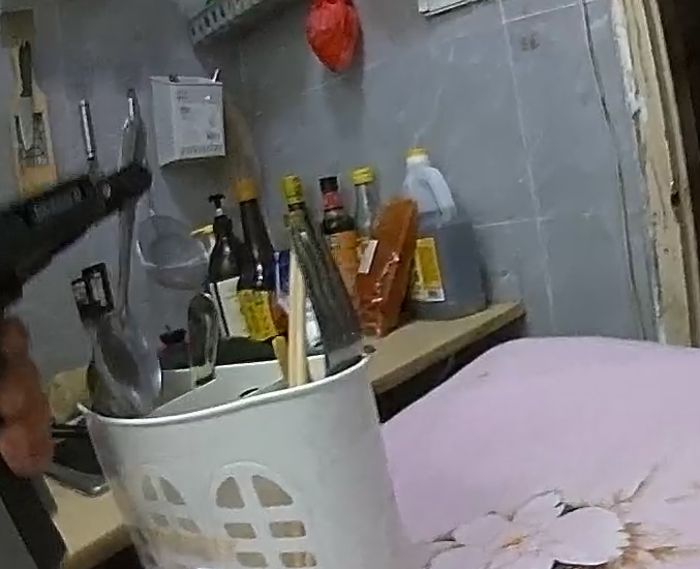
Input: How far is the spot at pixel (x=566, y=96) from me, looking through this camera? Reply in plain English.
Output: It's roughly 81 centimetres from the lens.
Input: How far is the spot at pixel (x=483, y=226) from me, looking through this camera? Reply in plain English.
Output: It's roughly 94 centimetres from the lens.
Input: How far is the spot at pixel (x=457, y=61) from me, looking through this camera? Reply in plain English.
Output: It's roughly 91 centimetres from the lens.
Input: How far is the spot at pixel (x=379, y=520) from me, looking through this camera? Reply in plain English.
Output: It's roughly 23 centimetres from the lens.
